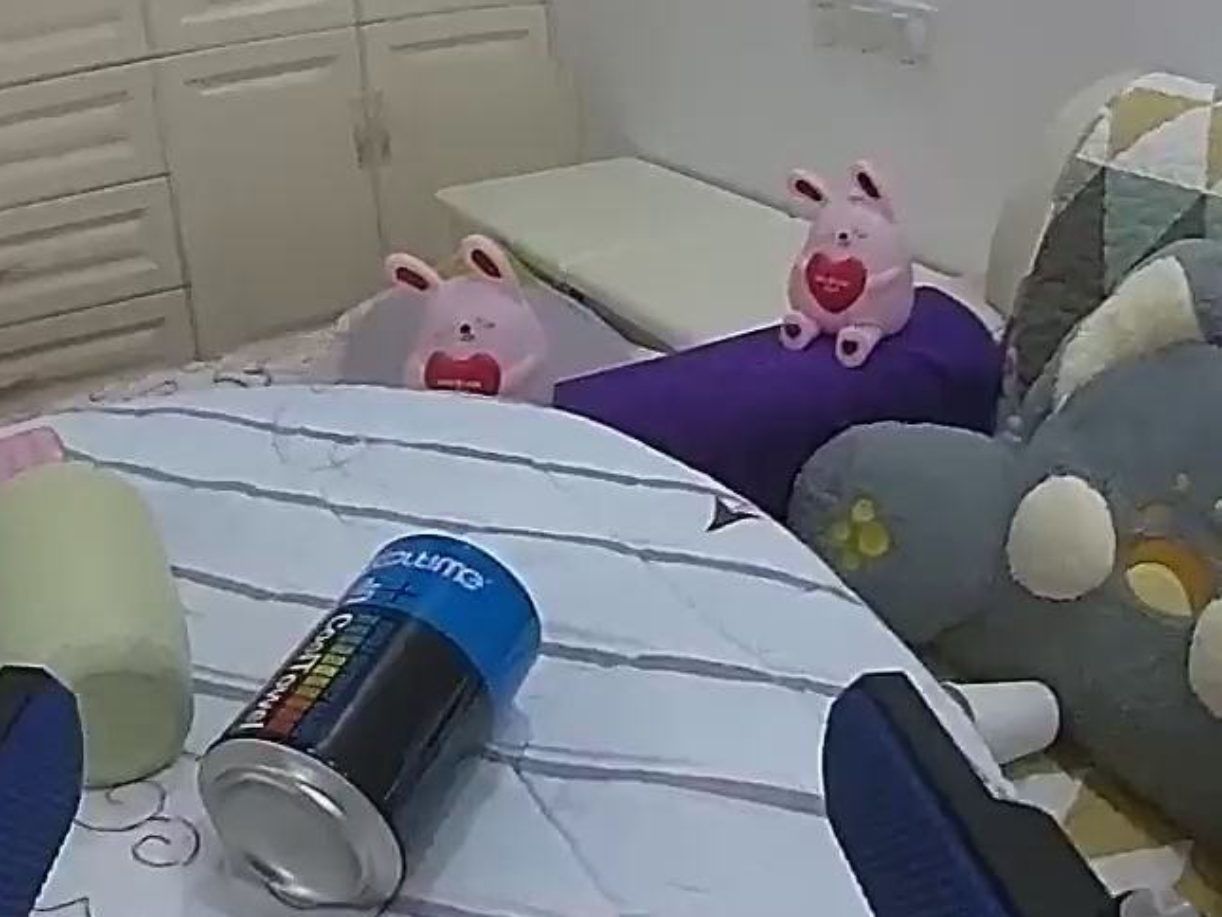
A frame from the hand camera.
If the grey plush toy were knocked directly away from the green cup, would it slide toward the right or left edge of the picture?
right
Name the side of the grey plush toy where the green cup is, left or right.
left
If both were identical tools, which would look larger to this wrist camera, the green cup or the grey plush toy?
the green cup
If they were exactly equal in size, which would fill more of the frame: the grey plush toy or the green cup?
the green cup
